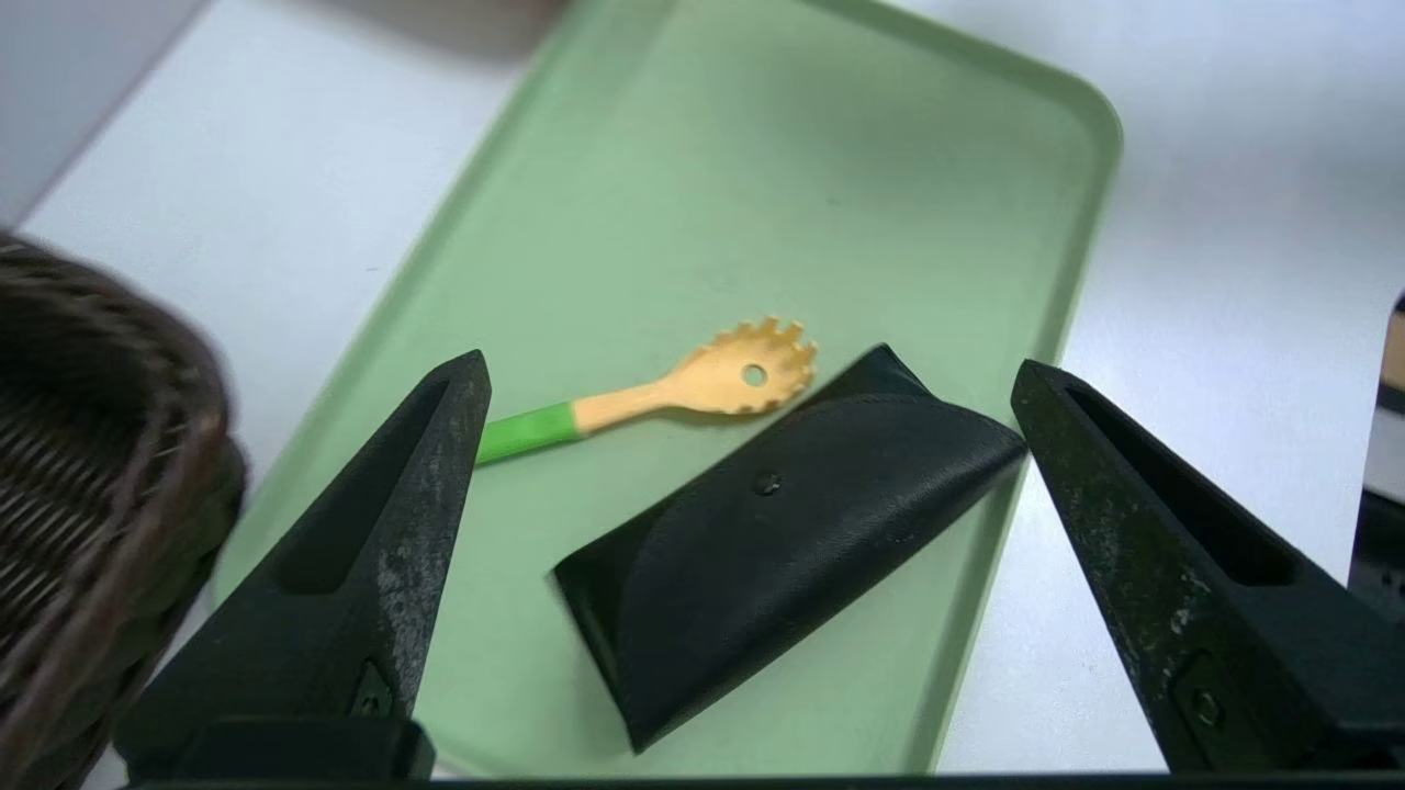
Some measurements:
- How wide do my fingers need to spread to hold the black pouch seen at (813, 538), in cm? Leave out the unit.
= 6.7
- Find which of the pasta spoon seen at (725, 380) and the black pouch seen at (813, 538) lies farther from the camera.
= pasta spoon
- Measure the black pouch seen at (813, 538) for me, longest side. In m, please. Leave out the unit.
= 0.161
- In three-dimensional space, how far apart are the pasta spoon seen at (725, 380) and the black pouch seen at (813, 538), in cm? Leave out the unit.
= 7.6
